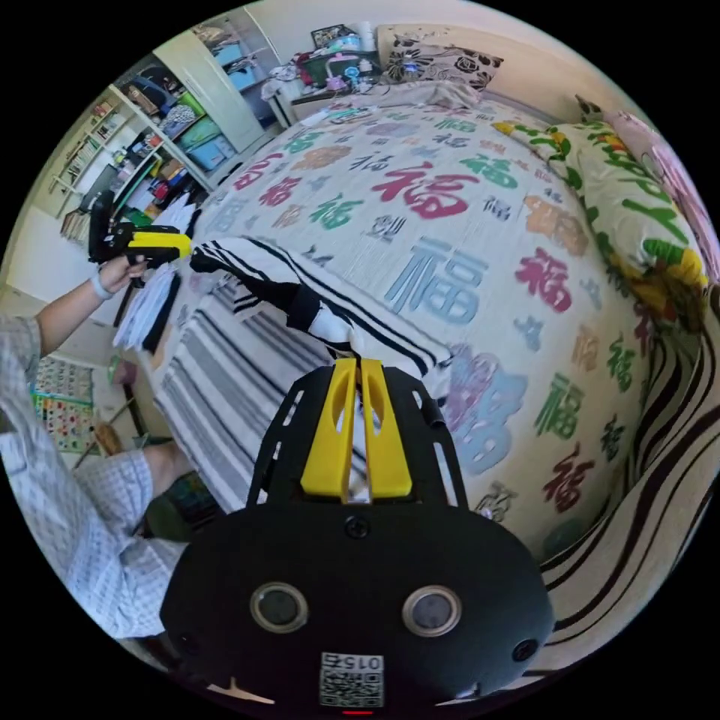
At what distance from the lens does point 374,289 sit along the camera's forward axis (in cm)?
38.4

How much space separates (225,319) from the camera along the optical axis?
0.456 m

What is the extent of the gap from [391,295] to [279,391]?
28.0 centimetres

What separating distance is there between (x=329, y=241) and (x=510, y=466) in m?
0.582

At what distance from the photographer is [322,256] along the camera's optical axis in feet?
1.383

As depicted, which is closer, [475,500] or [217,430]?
[475,500]

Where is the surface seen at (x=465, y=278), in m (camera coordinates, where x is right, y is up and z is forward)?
(0.197, 0.167, 0.353)

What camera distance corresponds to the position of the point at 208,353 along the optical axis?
1.488ft

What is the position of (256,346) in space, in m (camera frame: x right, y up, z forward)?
(-0.224, 0.044, 0.417)

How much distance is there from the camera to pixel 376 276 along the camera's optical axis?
387mm

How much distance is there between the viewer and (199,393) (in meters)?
0.442

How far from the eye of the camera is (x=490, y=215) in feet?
1.187

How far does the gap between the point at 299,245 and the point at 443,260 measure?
12.90 inches

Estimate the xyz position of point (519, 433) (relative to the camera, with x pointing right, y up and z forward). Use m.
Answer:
(0.277, -0.116, 0.298)

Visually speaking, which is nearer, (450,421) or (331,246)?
(450,421)

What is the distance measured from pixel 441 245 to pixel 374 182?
284 mm

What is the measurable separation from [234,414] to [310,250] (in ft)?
1.325

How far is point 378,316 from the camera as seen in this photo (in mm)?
371

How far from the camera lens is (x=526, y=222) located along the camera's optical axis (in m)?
0.345

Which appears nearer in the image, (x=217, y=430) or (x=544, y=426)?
(x=544, y=426)

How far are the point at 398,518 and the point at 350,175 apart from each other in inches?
28.40
